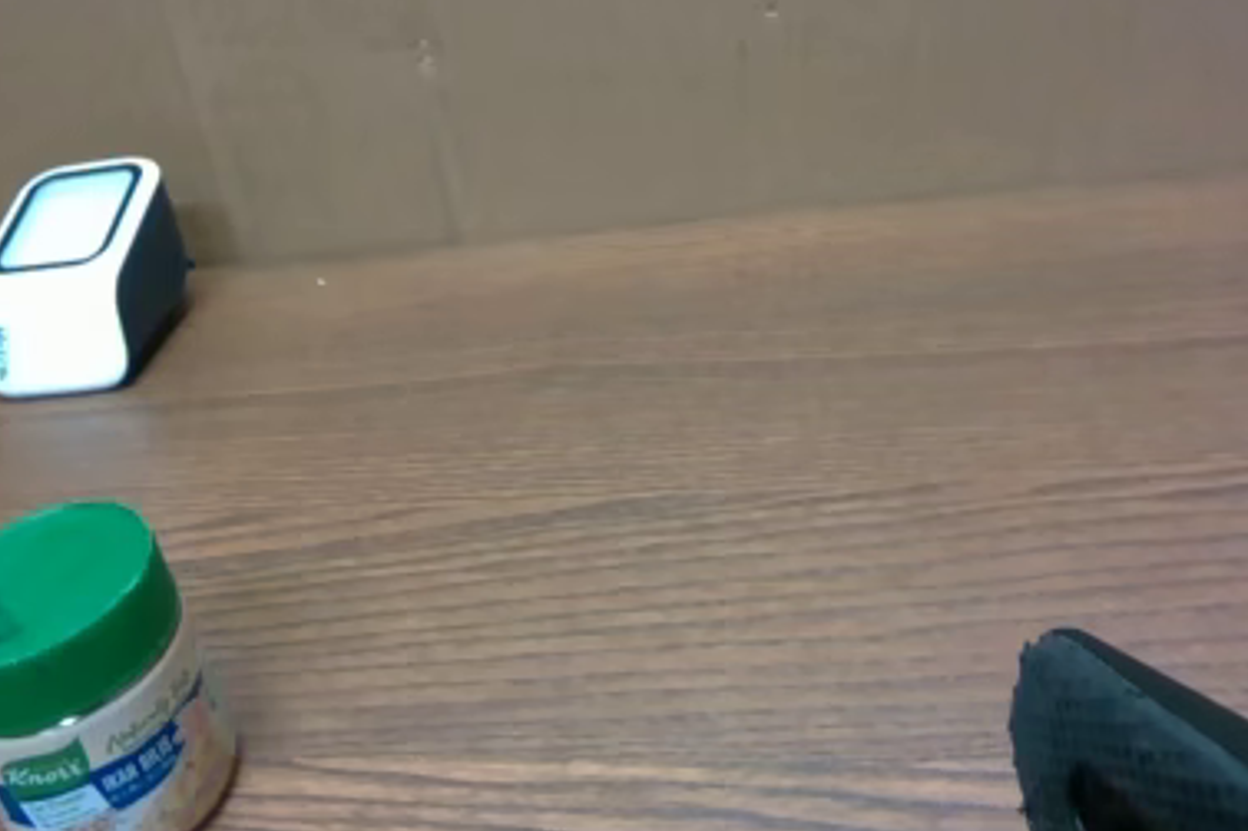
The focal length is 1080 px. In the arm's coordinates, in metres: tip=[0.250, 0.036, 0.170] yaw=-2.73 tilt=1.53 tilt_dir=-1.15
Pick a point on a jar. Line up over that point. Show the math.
Jar: at (74, 693)
Going straight down, the gripper lands: below the picture
Gap right in the picture ≈ -0.132 m
Gap up in the picture ≈ 0.123 m
Picture right, in the arm's axes = (cos(yaw), sin(yaw)) = (cos(-2.73), sin(-2.73)) = (-0.916, -0.400)
Picture up, in the arm's axes = (-sin(yaw), cos(yaw)) = (0.400, -0.916)
Move = gap right · picture right + gap up · picture up = -0.132 · (-0.916, -0.400) + 0.123 · (0.400, -0.916) = (0.170, -0.060) m
Target = tip + move = (0.250, 0.036) + (0.170, -0.060) = (0.420, -0.024) m
Distance to move = √(0.170² + (-0.060)²) = 0.180 m
Lined up already (within 0.02 m)? 0.180 ≥ 0.02, so no
